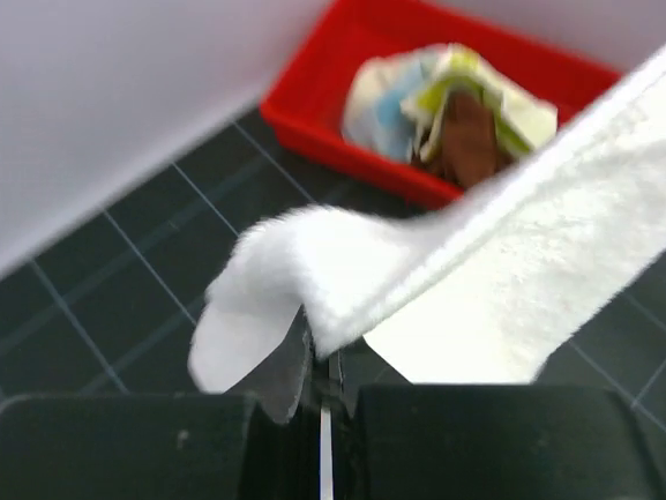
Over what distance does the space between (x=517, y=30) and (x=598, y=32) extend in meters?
0.119

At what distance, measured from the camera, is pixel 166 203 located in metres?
0.619

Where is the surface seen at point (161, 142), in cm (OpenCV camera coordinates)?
(-23.3, -14.5, 61.5)

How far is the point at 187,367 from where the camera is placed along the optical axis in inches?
20.78

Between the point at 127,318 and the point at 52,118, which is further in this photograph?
the point at 127,318

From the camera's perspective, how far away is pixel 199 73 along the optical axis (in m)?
0.583

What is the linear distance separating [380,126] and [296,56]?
0.509 ft

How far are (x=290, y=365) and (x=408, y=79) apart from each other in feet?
1.732

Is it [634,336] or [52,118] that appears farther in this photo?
[634,336]

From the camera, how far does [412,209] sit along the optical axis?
0.622m

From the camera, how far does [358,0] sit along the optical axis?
2.260 ft

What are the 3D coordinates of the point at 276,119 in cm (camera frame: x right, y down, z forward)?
(-7.2, -16.6, 58.0)

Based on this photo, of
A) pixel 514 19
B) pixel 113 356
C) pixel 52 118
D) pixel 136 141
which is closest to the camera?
pixel 52 118

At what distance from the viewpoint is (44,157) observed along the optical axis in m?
0.505

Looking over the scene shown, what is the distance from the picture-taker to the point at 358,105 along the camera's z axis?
58.2 cm

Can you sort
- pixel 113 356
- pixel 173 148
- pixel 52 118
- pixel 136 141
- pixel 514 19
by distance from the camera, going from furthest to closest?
pixel 514 19, pixel 173 148, pixel 136 141, pixel 113 356, pixel 52 118

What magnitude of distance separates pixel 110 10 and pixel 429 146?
0.371 meters

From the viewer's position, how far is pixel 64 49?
1.453 feet

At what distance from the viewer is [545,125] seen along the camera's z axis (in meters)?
0.513

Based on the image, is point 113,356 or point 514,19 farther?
point 514,19

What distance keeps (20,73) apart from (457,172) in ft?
1.492

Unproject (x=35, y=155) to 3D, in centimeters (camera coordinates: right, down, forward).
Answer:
(-32.6, -10.3, 49.5)

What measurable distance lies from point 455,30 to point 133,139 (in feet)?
1.571
